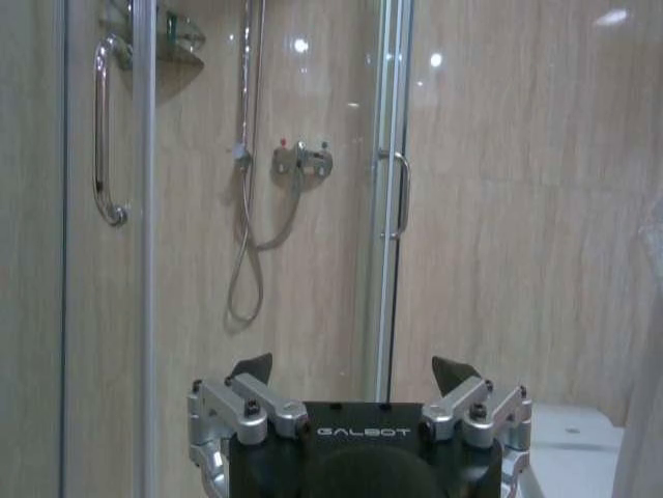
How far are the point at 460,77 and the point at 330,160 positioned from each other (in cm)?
53.4

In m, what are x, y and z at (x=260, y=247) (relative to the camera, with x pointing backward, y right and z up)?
(-1.225, -0.283, 0.011)

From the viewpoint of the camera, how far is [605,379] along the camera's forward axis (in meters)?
1.319

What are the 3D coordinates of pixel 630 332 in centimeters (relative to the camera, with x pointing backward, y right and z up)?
(-132.1, 114.8, -24.1)

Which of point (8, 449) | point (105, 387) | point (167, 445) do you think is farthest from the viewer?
point (167, 445)

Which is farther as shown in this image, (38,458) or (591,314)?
(591,314)

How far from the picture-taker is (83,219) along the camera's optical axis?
936mm

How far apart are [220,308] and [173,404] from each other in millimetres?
315

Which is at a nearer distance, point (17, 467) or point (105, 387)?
point (17, 467)

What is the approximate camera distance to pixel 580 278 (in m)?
1.302

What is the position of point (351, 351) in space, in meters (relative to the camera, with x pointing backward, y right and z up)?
(-1.247, 0.050, -0.277)

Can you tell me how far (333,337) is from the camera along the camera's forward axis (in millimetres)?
1244

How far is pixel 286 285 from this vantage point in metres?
1.233

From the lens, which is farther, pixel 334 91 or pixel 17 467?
pixel 334 91

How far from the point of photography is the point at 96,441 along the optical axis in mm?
1043

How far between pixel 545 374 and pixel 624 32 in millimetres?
1000

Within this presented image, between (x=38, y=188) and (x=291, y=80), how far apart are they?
773mm

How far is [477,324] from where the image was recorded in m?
1.278

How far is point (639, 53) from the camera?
126.3cm

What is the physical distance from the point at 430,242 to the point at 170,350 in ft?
3.290

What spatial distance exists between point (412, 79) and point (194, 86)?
788 mm

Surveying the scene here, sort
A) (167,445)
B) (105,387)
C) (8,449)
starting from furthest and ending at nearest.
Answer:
(167,445) → (105,387) → (8,449)

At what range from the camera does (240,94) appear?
1.198 m
